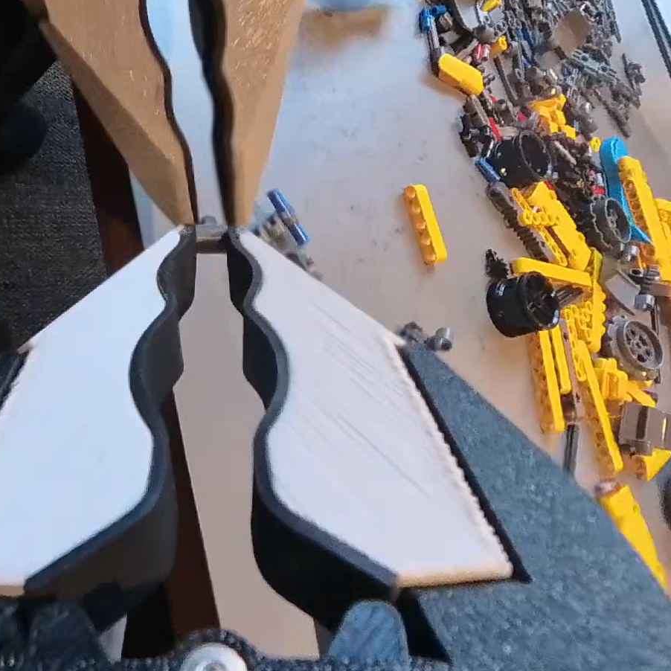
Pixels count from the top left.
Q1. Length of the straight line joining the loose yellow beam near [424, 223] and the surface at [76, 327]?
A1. ~22.4 centimeters.

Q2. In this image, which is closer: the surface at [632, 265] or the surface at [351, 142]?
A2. The surface at [351, 142].

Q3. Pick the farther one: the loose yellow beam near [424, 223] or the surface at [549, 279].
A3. The surface at [549, 279].

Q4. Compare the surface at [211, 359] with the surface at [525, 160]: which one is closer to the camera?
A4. The surface at [211, 359].

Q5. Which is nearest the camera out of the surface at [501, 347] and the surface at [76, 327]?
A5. The surface at [76, 327].

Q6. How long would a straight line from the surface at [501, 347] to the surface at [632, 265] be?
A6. ~17.0 centimeters.

